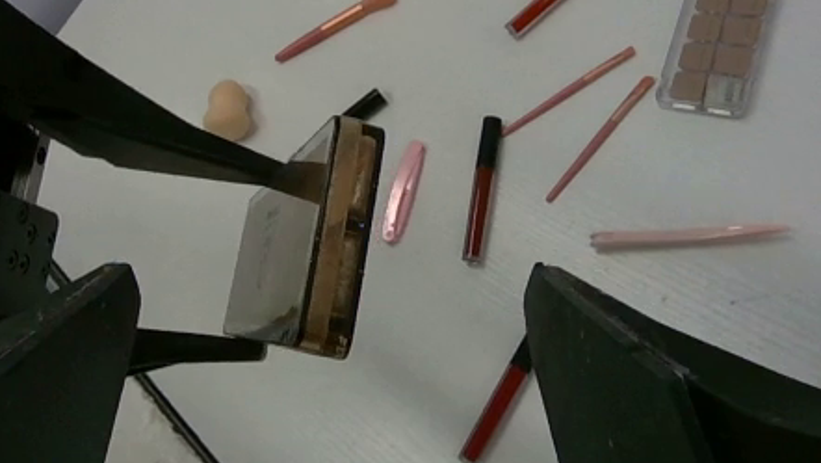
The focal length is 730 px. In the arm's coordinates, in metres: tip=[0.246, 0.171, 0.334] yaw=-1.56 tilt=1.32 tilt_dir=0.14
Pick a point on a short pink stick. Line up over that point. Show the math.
Short pink stick: at (403, 190)
Spot straight below the gripper: (338, 279)
Gap right in the picture ≈ -0.113 m (as if seen from straight overhead; perspective puts the point's pixel right of the landing spot)
Gap up in the picture ≈ 0.167 m
Picture right, in the arm's axes = (cos(yaw), sin(yaw)) = (cos(-1.56), sin(-1.56)) = (0.011, -1.000)
Picture up, in the arm's axes = (-sin(yaw), cos(yaw)) = (1.000, 0.011)
Move = gap right × picture right + gap up × picture up = -0.113 × (0.011, -1.000) + 0.167 × (1.000, 0.011) = (0.166, 0.115) m
Target = tip + move = (0.246, 0.171) + (0.166, 0.115) = (0.412, 0.286) m
Length of the move = √(0.166² + 0.115²) = 0.202 m
Lined up to begin with (within 0.02 m)? 0.202 ≥ 0.02, so no
